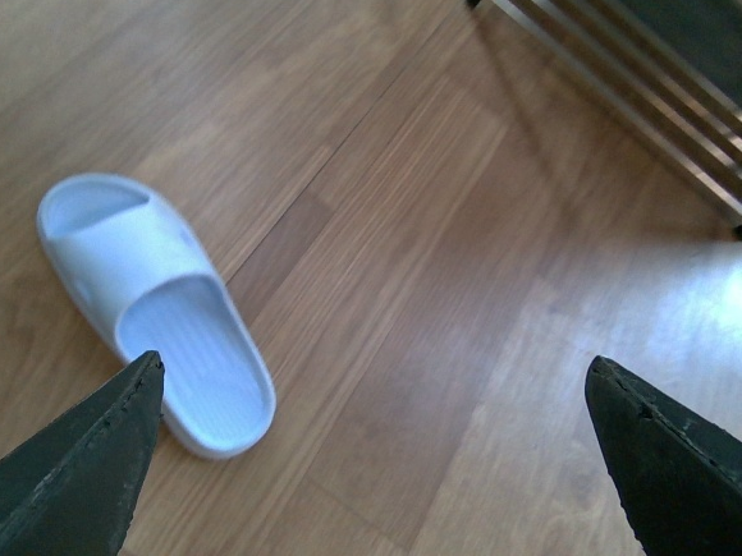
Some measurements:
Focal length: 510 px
**Question:** The gripper needs to line up with the floor slipper at (x=160, y=306); what side-to-side move does that take in m? Positive means left.
**Answer:** 0.140

**Question:** What depth would a depth sensor at the camera report for the floor slipper at (x=160, y=306) in m?
**Answer:** 0.386

